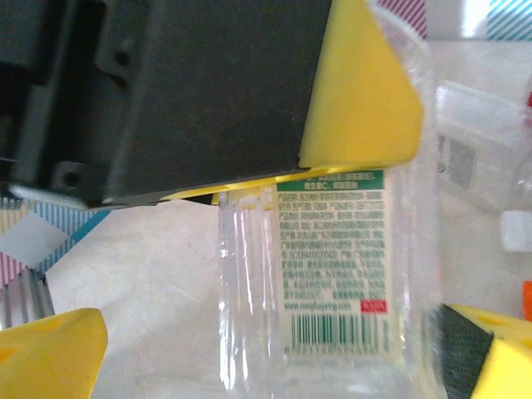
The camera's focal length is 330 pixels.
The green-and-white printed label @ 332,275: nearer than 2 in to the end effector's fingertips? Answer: Yes.
